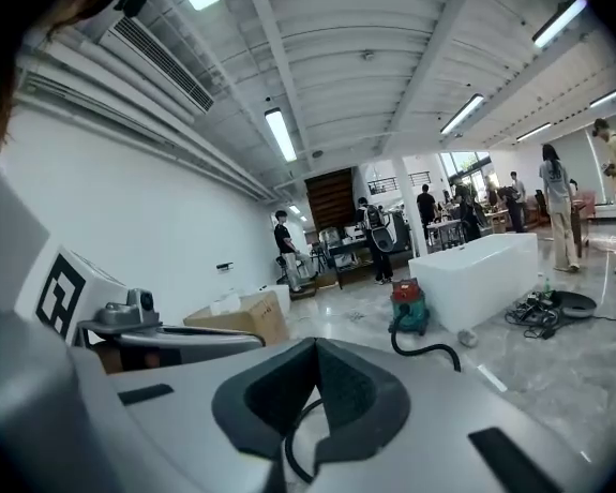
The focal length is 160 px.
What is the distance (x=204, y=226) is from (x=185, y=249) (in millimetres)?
507

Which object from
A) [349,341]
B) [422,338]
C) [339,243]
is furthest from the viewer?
[339,243]

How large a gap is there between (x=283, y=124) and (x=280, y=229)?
2087mm

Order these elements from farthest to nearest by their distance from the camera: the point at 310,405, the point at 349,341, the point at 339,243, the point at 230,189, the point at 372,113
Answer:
the point at 339,243 > the point at 230,189 > the point at 372,113 > the point at 349,341 > the point at 310,405

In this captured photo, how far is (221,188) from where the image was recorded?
2.697 meters

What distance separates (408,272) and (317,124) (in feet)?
10.397

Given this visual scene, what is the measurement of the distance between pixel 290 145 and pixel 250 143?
71.6 cm

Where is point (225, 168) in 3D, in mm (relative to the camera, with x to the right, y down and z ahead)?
(-1306, -1239, 2325)

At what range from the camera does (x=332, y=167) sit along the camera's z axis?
3541 mm

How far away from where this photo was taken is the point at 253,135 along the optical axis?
222.5 cm

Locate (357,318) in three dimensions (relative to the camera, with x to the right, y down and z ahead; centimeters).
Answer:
(59.5, 87.5, 179.7)

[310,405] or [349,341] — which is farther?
[349,341]

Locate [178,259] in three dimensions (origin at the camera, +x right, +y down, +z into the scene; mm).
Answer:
(-1419, 124, 1519)

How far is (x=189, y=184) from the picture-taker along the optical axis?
6.284ft

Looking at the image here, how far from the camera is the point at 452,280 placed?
37.60 inches

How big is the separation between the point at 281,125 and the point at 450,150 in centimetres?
445.1

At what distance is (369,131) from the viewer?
2.697 metres

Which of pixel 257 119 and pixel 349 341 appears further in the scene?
pixel 257 119

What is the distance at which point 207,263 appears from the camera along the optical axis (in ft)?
6.403

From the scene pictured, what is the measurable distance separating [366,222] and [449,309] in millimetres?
1870

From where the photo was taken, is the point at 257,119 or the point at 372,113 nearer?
the point at 257,119

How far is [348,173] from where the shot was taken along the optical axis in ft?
13.682

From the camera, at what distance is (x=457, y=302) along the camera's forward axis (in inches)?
36.05
